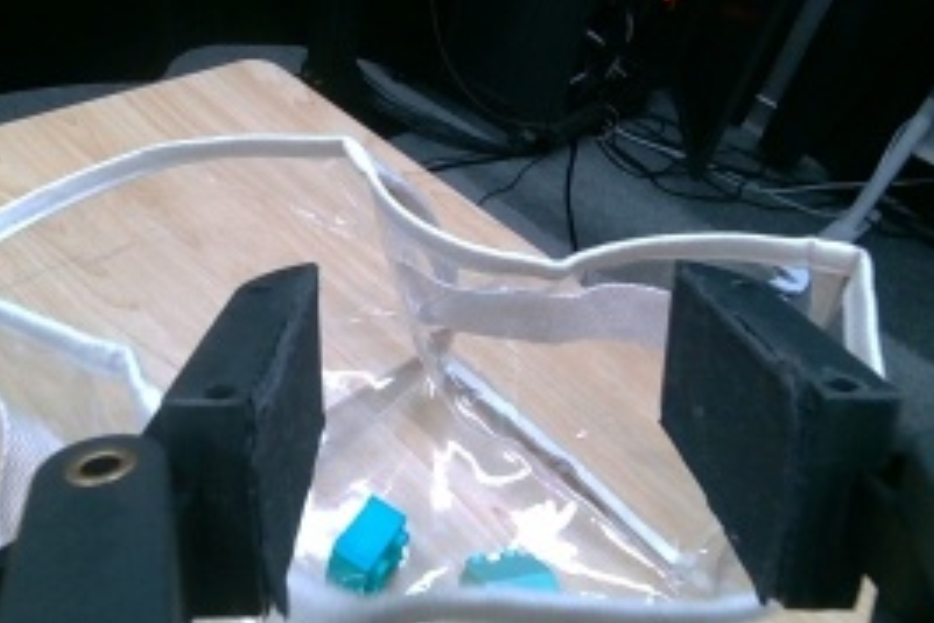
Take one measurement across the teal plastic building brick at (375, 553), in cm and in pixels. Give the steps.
True span ~ 2.4 cm
Edge pixels: (347, 532), (392, 566)
Span in pixels = sqrt((392 - 347)**2 + (566 - 532)**2) = 56 px
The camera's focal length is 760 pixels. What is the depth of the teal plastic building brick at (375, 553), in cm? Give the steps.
Depth = focal length * true span / span in pixels = 760 * 2.4 / 56 = 32.6 cm
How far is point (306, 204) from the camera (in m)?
0.520
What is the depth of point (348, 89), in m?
1.744
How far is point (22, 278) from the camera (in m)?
0.425
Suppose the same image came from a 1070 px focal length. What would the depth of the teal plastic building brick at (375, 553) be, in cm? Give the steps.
Depth = focal length * true span / span in pixels = 1070 * 2.4 / 56 = 45.9 cm
